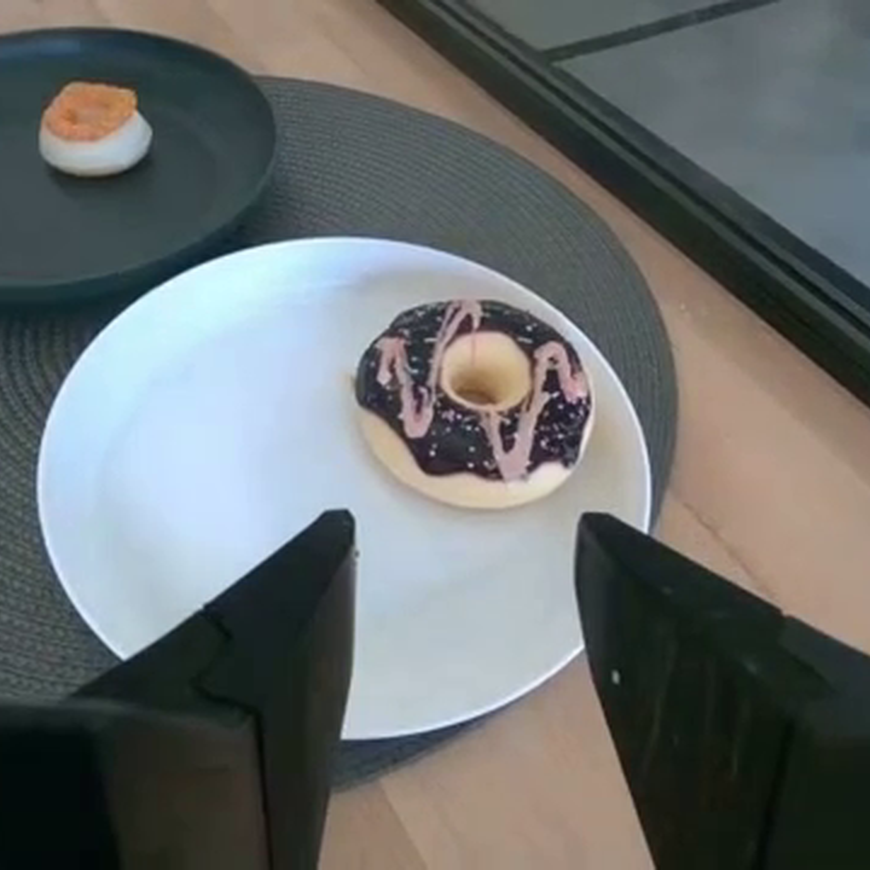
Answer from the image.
> Compared to the orange mini donut, is the white plate at (196, 532) down or up on screen?
A) up B) down
B)
> Toward which side of the picture must the orange mini donut be pushed to come into line with the gripper?
A) right B) left
A)
> If only the gripper can move, must it move right to line up with the white plate at (196, 532)?
A) No B) Yes
A)
> Does moving the gripper forward 11 inches result in the fingertips passing the white plate at (196, 532)?
A) No B) Yes
B)
